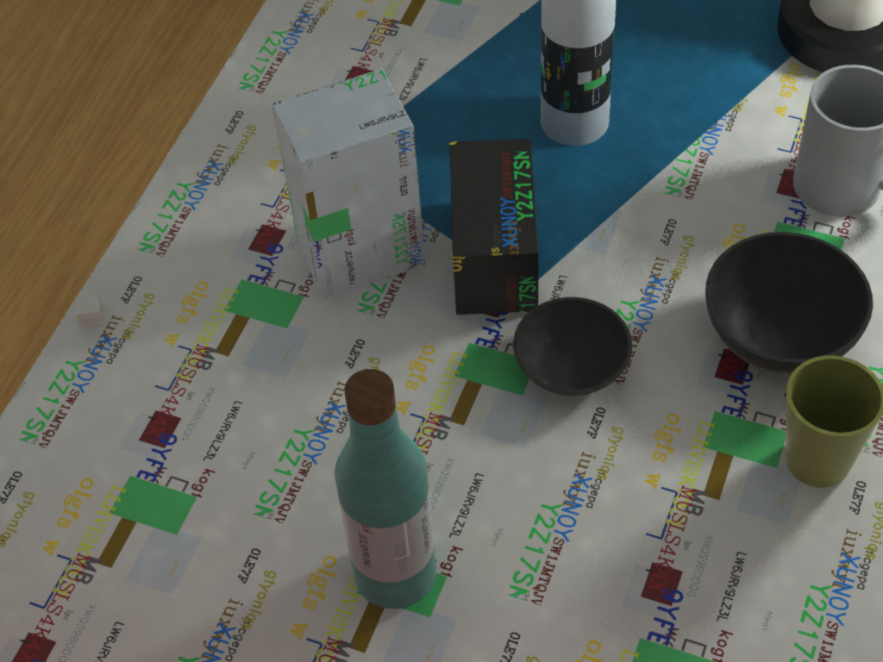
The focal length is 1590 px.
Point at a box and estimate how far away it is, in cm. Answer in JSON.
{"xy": [493, 227], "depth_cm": 123.3}
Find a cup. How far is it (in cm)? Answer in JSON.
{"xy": [830, 408], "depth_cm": 116.9}
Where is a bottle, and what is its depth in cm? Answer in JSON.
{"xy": [384, 497], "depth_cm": 100.9}
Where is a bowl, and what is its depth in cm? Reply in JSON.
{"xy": [787, 300], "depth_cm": 126.6}
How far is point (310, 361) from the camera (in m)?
1.257
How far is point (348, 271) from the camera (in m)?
1.277
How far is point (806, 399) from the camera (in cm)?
116.0
